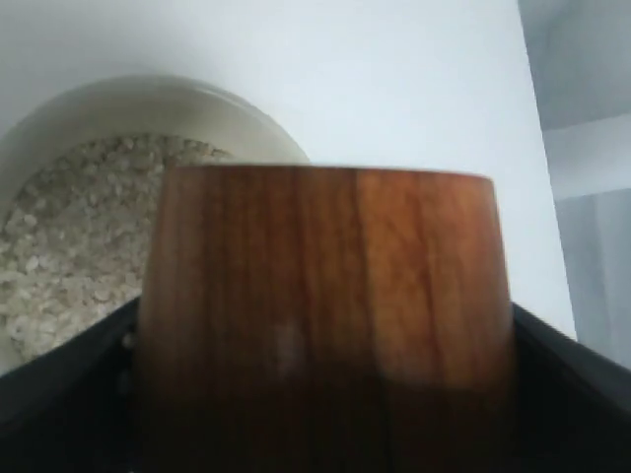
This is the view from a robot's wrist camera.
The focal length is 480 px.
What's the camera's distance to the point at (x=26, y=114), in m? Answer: 0.181 metres
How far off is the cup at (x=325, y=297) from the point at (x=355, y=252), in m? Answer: 0.009 metres
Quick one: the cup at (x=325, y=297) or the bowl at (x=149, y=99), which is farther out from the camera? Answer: the bowl
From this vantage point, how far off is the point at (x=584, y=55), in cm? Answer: 49.6 centimetres
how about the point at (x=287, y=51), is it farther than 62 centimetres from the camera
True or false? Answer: false
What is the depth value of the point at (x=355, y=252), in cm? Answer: 7.7 centimetres
